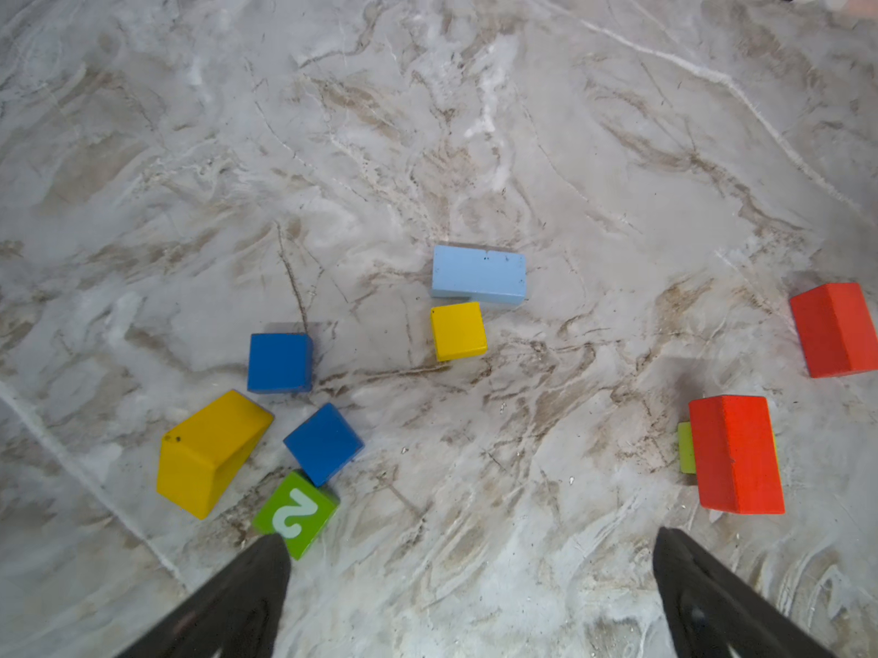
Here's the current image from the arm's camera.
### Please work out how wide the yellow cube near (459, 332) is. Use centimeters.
3.1 centimeters.

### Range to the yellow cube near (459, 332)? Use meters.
0.227 meters.

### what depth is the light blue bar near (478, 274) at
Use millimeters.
239 millimeters.

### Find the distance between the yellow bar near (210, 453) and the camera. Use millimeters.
179 millimeters.

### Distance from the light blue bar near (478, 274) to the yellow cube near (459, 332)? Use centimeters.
3.9 centimeters.

